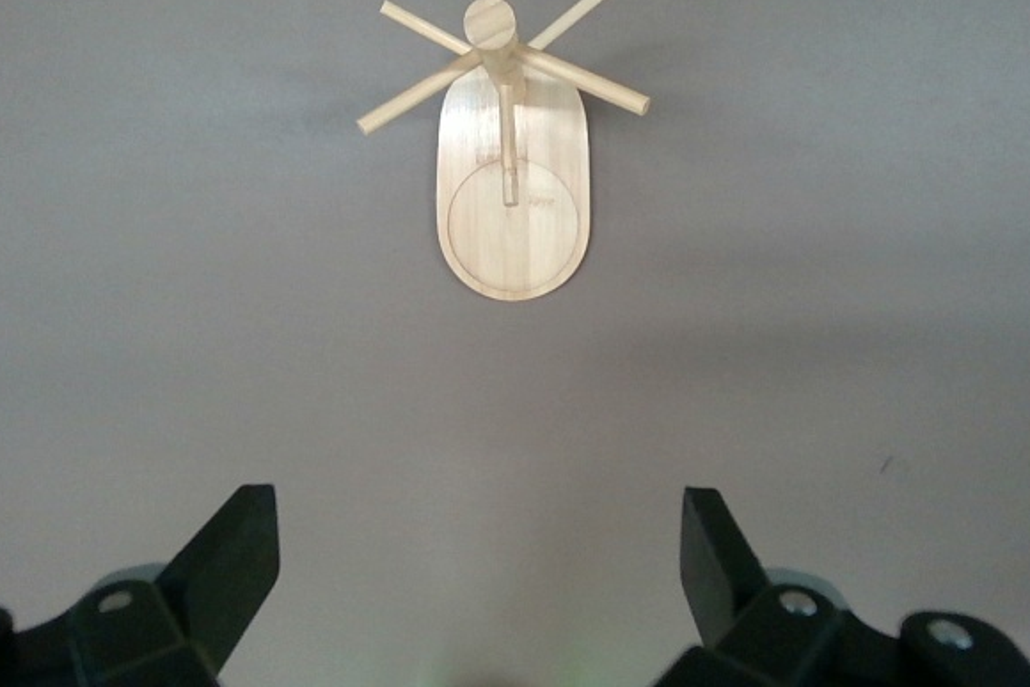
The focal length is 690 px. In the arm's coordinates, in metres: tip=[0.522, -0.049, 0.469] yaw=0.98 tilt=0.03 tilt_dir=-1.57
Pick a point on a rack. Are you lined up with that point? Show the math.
Rack: pixel (508, 173)
Going straight down, the gripper lands at: (524, 283)
Gap right in the picture: about -0.009 m
Gap up in the picture: about 0.098 m
Picture right, in the arm's axes = (cos(yaw), sin(yaw)) = (cos(0.98), sin(0.98)) = (0.557, 0.830)
Picture up, in the arm's axes = (-sin(yaw), cos(yaw)) = (-0.830, 0.557)
Move = gap right * picture right + gap up * picture up = -0.009 * (0.557, 0.830) + 0.098 * (-0.830, 0.557) = (-0.086, 0.047) m
Target = tip + move = (0.522, -0.049) + (-0.086, 0.047) = (0.436, -0.002) m
Distance to move = sqrt((-0.086)^2 + 0.047^2) = 0.098 m
Lined up (within 0.02 m)? 0.098 >= 0.02, so no
